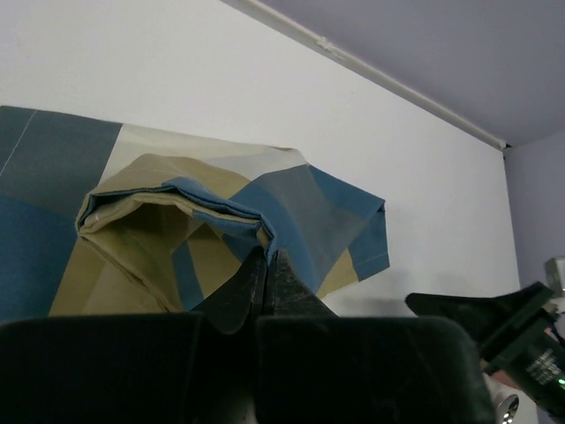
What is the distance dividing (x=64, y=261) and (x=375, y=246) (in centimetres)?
34.2

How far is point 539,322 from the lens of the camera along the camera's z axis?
30.8cm

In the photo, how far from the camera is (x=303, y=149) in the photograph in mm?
415

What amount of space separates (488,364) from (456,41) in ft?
1.403

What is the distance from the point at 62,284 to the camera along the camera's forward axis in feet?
0.831

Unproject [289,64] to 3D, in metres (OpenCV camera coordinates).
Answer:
(0.005, -0.192, 0.434)

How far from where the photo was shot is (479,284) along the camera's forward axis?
1.906 feet

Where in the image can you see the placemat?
(204, 220)

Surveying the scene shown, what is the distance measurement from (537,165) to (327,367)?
0.900m

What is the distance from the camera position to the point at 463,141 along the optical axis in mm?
646

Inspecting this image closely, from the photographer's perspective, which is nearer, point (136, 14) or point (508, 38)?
point (136, 14)

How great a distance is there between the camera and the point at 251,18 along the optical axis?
41.5 centimetres

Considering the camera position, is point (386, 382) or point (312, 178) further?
point (312, 178)

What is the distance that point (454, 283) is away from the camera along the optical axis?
0.536 m

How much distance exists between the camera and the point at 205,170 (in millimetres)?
318

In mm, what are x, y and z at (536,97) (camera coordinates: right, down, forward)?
(445, -212, 605)

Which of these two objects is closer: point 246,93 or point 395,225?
point 246,93

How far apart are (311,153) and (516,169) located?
1.981 ft
